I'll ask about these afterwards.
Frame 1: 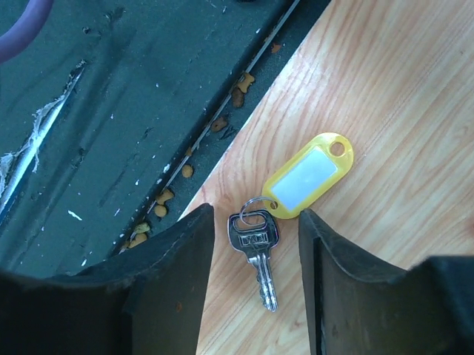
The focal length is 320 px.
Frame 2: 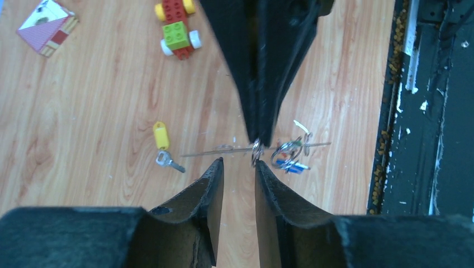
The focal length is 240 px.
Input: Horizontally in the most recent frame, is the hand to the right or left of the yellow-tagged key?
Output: right
